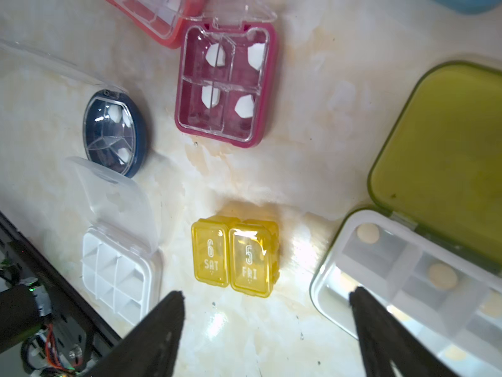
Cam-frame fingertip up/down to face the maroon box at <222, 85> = up
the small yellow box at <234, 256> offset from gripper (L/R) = left by 1 inch
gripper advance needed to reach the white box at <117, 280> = 3 inches
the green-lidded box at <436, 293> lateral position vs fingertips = right by 4 inches
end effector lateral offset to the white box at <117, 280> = left by 6 inches
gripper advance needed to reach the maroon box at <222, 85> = 4 inches
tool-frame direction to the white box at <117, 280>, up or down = down
